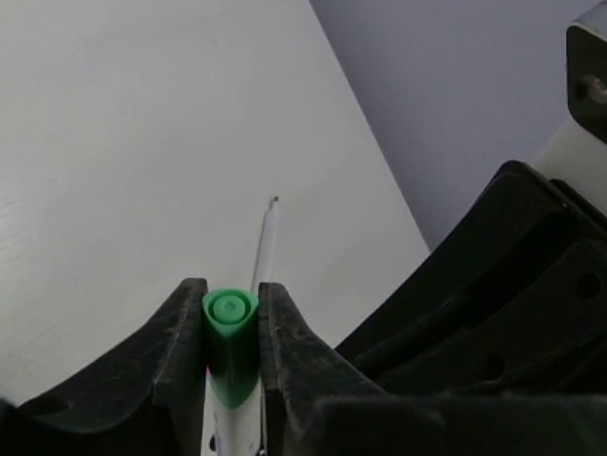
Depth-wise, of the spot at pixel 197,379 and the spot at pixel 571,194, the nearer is the spot at pixel 197,379.
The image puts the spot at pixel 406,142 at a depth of 0.752 meters.
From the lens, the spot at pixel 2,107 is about 0.359 meters away.
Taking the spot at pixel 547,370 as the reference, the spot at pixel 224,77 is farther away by 0.370 meters.
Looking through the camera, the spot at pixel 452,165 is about 0.736 meters away.
